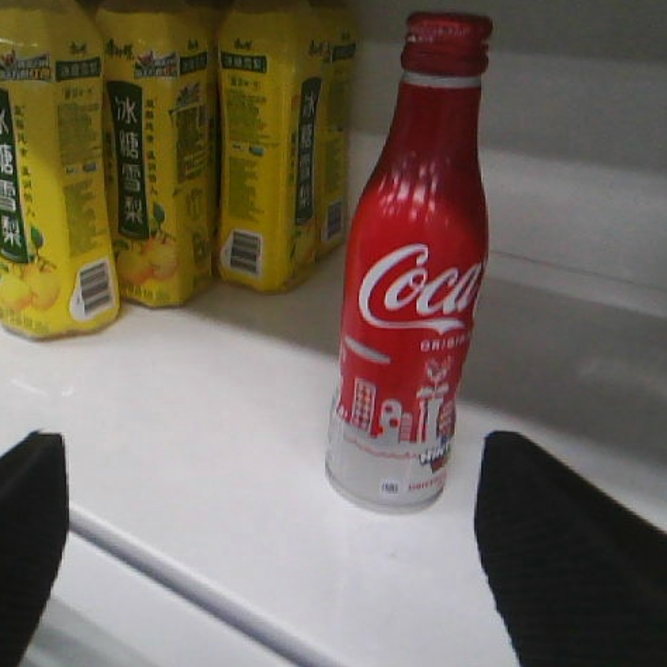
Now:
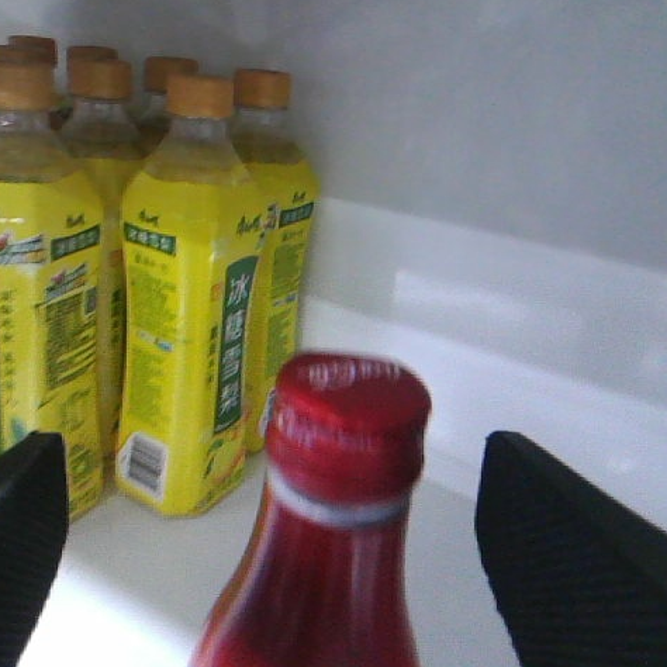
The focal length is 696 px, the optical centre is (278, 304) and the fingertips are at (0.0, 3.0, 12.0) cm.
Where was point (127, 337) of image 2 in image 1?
[222, 153]
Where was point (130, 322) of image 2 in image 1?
[226, 139]
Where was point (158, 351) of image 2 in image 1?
[251, 156]
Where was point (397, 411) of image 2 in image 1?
[475, 22]
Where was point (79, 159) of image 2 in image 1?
[188, 3]
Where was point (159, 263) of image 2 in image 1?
[252, 82]
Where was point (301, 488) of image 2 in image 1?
[426, 66]
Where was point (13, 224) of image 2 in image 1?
[155, 43]
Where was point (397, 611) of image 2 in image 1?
[475, 156]
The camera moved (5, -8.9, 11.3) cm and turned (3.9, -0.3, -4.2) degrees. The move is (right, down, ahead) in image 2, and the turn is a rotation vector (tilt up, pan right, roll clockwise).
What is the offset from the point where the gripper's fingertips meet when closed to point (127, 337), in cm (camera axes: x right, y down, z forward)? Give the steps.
Match in image 1: (222, 153)
Lens distortion: small
With the camera's turn undone = (222, 153) rotated by (-3.9, 0.3, 4.2) degrees = (236, 198)
Disparity in y = 198 - 337 = -139 px
Pixels from centre = 198 - 304 = -106 px
Depth = (focal length × move down - pixels from centre × move ahead) / disparity = (696 × (-8.9) - (-106) × 11.3) / (-139) = (-6194.4 - (-1197.8)) / (-139) = -4996.6 / (-139) = 35.9 cm
Right of the camera = (x - centre x) × depth / focal length = (127 - 278) × 35.9 / 696 = -7.8 cm
Down from the camera = (y - centre y) × depth / focal length = (337 - 304) × 35.9 / 696 = 1.7 cm
Offset = (right, down, depth) - fingertips = (-7.8, 1.7, 35.9) - (0.0, 3.0, 12.0) = (-7.8, -1.3, 23.9) cm
If I closed now, would that point be between the fingertips? no
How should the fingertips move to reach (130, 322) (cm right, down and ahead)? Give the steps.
Match in image 1: (226, 139)
Lens distortion: small
With the camera's turn undone = (226, 139) rotated by (-3.9, 0.3, 4.2) degrees = (241, 185)
Disparity in y = 185 - 322 = -137 px
Pixels from centre = 185 - 304 = -119 px
Depth = (focal length × move down - pixels from centre × move ahead) / disparity = (696 × (-8.9) - (-119) × 11.3) / (-137) = (-6194.4 - (-1344.7)) / (-137) = -4849.7 / (-137) = 35.4 cm
Right of the camera = (x - centre x) × depth / focal length = (130 - 278) × 35.4 / 696 = -7.5 cm
Down from the camera = (y - centre y) × depth / focal length = (322 - 304) × 35.4 / 696 = 0.9 cm
Offset = (right, down, depth) - fingertips = (-7.5, 0.9, 35.4) - (0.0, 3.0, 12.0) = (-7.5, -2.1, 23.4) cm
If I closed now, would that point be between the fingertips? no
